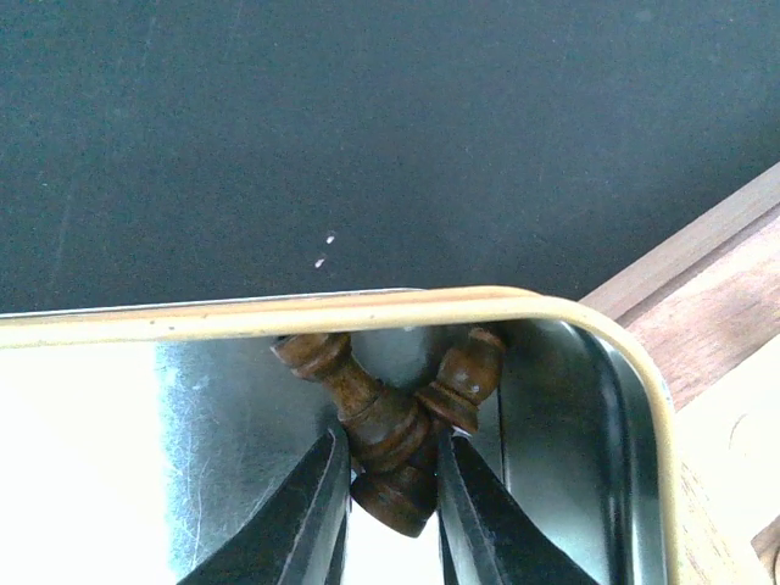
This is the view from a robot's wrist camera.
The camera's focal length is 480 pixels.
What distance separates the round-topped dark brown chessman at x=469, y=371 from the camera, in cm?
It's roughly 9.2 cm from the lens.
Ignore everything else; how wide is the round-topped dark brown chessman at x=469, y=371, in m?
Somewhere near 0.011 m.
